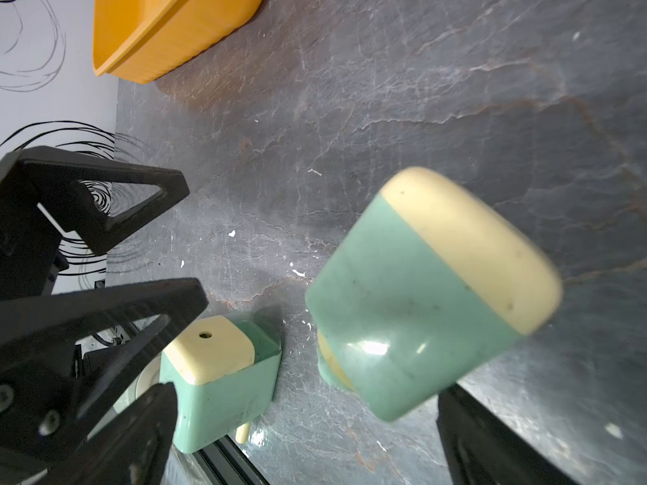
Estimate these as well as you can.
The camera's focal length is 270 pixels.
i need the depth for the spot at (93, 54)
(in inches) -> Around 14.8in.
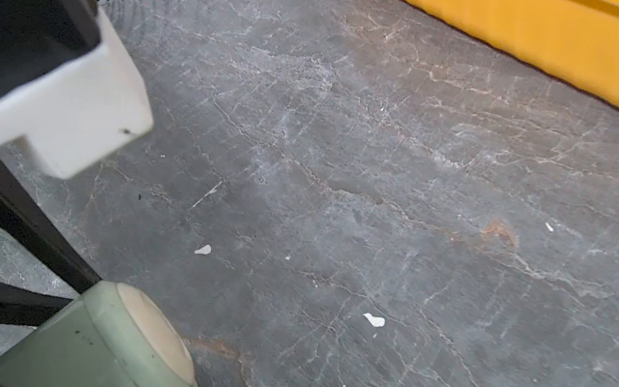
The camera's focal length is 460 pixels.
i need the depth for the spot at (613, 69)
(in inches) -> Around 10.2in.
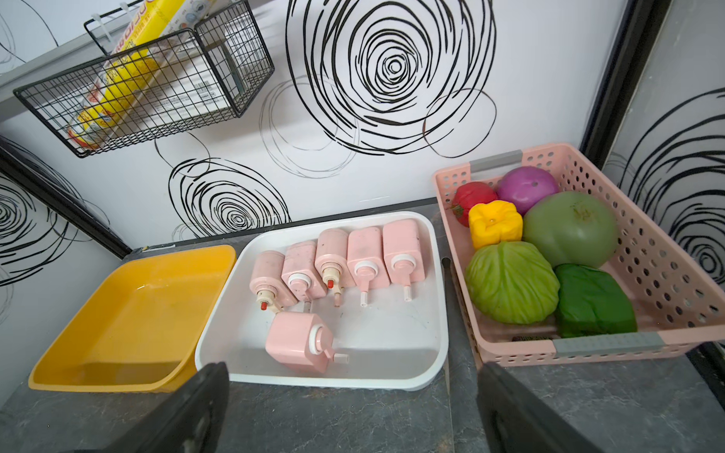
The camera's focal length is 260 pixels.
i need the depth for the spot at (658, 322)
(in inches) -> Around 11.9in.
